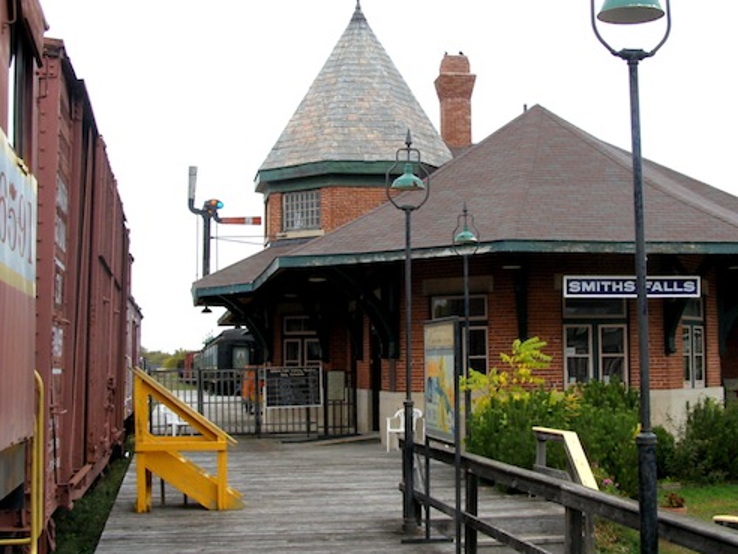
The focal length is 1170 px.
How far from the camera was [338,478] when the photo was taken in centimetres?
1586

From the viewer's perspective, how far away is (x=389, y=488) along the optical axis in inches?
575

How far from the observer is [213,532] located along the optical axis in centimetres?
1127

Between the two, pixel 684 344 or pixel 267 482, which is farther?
pixel 684 344

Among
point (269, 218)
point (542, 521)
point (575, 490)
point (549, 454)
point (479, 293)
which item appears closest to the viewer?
point (575, 490)

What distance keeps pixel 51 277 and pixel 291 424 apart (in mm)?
16964

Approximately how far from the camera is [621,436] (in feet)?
46.7

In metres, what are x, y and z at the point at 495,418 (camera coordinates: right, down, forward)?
(1.65, 1.83, 15.22)

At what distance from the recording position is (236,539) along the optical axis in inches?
427

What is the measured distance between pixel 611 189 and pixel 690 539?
53.6 ft

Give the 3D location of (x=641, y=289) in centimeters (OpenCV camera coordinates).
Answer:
(138, 6, 588)

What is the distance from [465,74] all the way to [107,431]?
2086 centimetres

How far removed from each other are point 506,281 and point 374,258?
2.34m

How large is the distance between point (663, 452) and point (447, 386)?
8722 mm

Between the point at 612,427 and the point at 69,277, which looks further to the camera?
the point at 612,427

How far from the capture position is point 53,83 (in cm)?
824

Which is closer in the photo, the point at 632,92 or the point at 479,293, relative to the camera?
the point at 632,92

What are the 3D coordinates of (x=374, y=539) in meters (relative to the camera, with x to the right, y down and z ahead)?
(0.05, 2.40, 10.75)

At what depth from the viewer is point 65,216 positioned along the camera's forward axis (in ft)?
29.9

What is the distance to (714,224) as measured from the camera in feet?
65.5

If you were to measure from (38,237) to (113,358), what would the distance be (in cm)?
781

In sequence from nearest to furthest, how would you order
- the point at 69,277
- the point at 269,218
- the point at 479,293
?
the point at 69,277
the point at 479,293
the point at 269,218

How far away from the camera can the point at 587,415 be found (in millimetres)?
14910
